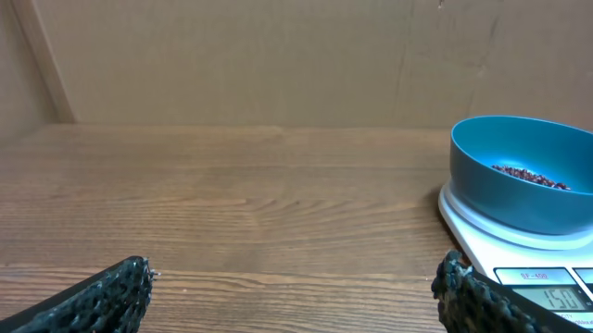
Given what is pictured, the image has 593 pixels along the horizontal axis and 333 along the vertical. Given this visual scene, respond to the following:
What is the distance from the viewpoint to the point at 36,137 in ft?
1.91

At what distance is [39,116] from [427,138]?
0.78m

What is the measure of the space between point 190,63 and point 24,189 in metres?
0.33

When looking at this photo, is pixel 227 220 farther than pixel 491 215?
Yes

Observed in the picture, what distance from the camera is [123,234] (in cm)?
34.6

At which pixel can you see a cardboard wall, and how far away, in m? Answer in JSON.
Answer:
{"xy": [279, 55], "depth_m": 0.552}

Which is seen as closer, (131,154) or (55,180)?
(55,180)

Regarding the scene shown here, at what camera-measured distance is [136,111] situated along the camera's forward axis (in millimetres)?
615

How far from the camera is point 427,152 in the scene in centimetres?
51.8

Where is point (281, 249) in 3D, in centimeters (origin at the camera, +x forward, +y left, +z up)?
(32.6, 1.8, -8.9)

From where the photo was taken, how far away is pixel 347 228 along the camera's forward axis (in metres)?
0.35

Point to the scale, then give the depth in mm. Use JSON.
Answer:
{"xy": [482, 235], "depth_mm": 309}

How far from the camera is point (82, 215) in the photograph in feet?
1.23

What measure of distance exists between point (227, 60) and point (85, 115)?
1.090ft

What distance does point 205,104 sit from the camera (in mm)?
603

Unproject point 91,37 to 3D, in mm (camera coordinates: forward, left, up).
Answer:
(544, 377, 237)

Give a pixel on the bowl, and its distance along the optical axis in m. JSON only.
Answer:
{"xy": [523, 186], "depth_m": 0.257}

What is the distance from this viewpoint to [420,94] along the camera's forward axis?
57.8 cm

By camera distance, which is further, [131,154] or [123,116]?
[123,116]

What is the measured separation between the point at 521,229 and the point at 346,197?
0.19 m
